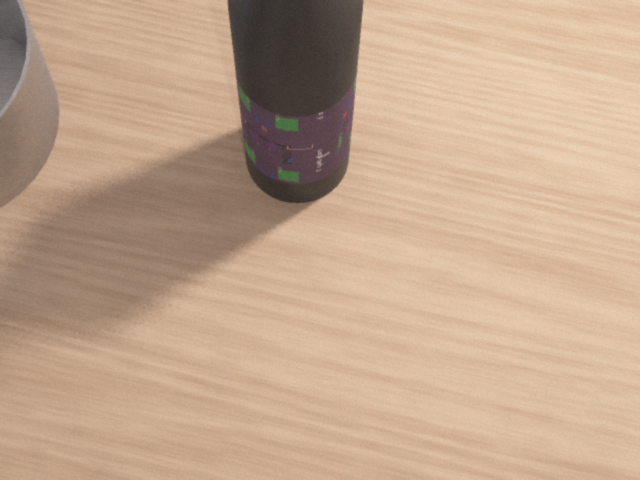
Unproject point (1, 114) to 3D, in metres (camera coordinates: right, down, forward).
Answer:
(-0.235, -0.093, 0.786)

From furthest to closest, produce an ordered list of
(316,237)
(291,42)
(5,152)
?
(316,237), (5,152), (291,42)

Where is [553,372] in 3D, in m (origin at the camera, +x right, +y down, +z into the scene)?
(0.184, 0.105, 0.840)

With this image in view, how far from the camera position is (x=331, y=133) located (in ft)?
2.582

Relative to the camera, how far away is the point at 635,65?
0.941m

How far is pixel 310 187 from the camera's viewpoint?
86.2 cm

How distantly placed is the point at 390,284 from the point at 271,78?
0.771ft

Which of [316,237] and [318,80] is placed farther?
[316,237]

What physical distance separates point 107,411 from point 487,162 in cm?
37.5

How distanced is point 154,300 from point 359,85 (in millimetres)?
259

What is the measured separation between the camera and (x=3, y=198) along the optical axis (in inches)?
34.40

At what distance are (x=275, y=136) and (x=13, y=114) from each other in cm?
20.1

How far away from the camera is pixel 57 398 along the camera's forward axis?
827 millimetres

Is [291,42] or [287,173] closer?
[291,42]

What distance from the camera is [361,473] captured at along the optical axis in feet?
2.656

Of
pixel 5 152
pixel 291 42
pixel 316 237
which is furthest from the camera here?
pixel 316 237

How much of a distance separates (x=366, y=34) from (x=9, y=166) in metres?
0.331

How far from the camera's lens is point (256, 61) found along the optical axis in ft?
2.262

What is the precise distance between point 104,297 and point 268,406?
0.160 meters

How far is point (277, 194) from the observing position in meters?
0.879

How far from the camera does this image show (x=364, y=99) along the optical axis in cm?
92.5

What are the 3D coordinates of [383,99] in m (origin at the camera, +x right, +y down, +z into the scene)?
(0.055, -0.122, 0.925)

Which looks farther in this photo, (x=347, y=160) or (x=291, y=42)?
(x=347, y=160)
